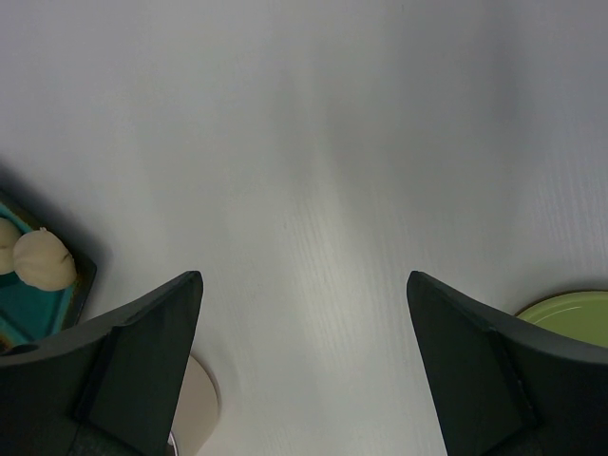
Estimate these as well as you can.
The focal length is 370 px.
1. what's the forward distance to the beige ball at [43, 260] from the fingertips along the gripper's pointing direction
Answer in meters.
0.110 m
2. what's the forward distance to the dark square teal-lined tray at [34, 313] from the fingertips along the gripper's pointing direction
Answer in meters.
0.111 m
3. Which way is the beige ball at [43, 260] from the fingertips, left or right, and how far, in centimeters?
23.2 cm left
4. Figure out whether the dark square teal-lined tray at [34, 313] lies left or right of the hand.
Left
